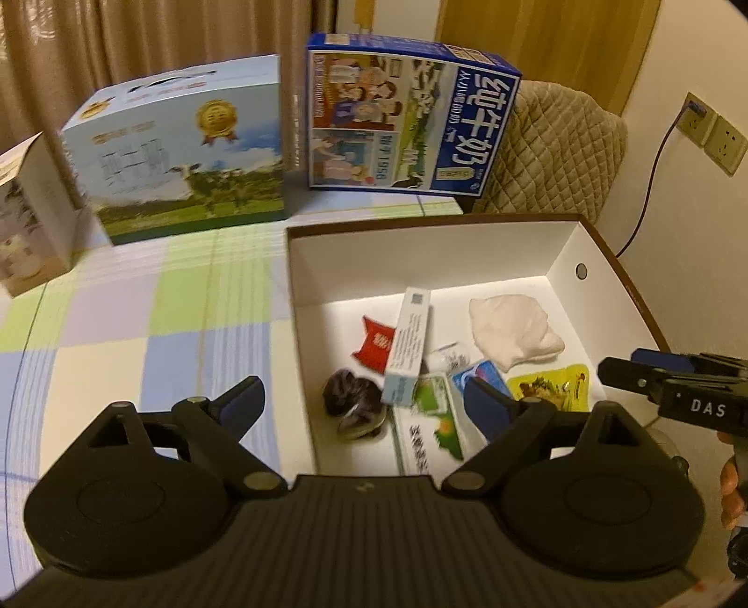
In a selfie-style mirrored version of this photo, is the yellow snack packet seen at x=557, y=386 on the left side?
Yes
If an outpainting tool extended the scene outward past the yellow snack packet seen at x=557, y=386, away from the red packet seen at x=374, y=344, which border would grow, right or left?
Right
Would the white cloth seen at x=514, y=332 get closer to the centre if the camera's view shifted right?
Yes
